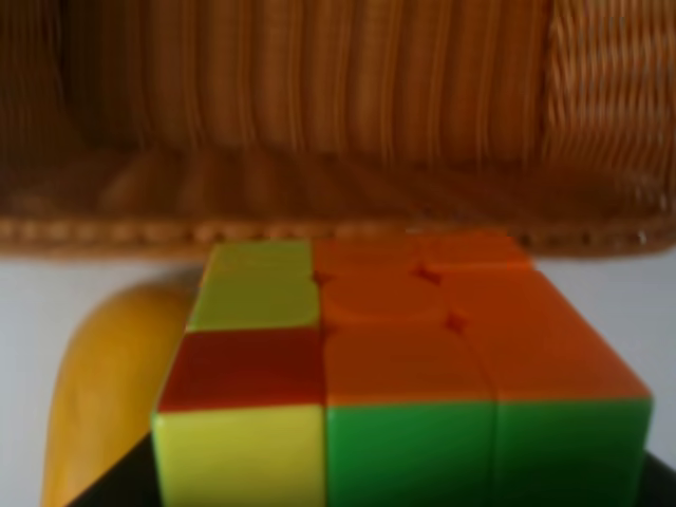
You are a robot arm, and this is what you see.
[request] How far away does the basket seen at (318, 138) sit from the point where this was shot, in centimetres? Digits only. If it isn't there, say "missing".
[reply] 30.1
